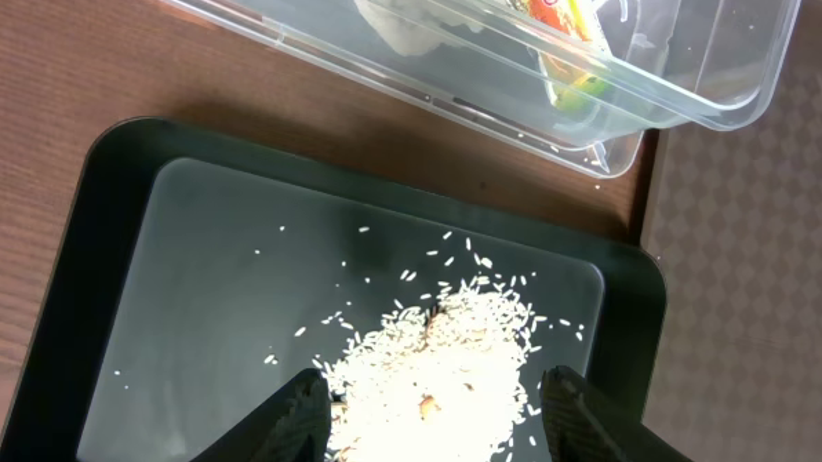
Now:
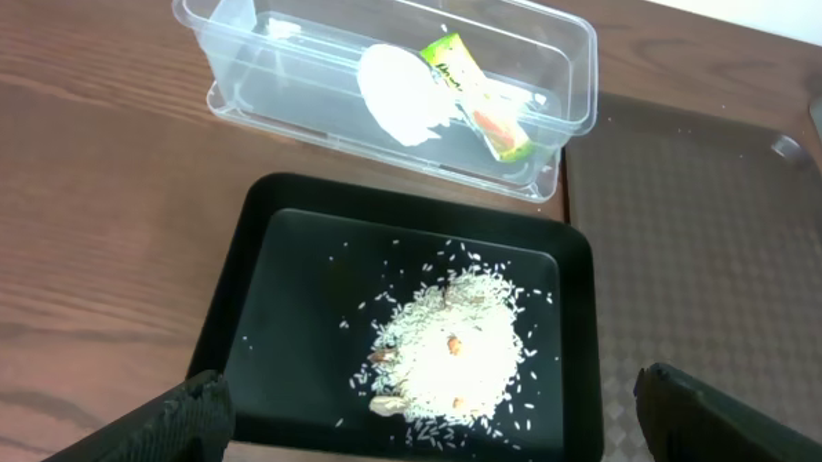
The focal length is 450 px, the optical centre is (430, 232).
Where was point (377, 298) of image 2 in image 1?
[324, 322]
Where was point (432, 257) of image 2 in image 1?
[418, 258]
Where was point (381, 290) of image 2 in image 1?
[332, 309]
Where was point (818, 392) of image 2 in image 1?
out of view
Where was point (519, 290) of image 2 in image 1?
[539, 319]
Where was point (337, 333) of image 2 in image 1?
[260, 371]
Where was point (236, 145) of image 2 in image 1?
[97, 19]
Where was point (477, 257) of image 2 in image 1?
[488, 263]
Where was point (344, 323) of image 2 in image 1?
[270, 358]
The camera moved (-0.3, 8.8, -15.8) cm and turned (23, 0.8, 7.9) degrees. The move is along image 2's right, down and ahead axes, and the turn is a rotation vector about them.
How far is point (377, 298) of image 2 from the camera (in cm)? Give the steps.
In image 1: (324, 322)
Lens distortion: small
With the camera's turn undone = (324, 322) rotated by (-23, -0.8, -7.9) degrees = (326, 558)
Shift in y = 558 − 298 = 260 px
Pixels from centre = 558 − 232 = 326 px
Depth = (focal length × move down − pixels from centre × move ahead) ÷ shift = (450 × 8.8 − 326 × (-15.8)) ÷ 260 = (3960 − (-5150.8)) ÷ 260 = 9110.8 ÷ 260 = 35.0 cm
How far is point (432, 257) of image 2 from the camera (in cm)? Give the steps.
In image 1: (418, 258)
Lens distortion: small
With the camera's turn undone = (418, 258) rotated by (-23, -0.8, -7.9) degrees = (428, 456)
Shift in y = 456 − 257 = 199 px
Pixels from centre = 456 − 232 = 224 px
Depth = (focal length × move down − pixels from centre × move ahead) ÷ shift = (450 × 8.8 − 224 × (-15.8)) ÷ 199 = (3960 − (-3539.2)) ÷ 199 = 7499.2 ÷ 199 = 37.7 cm
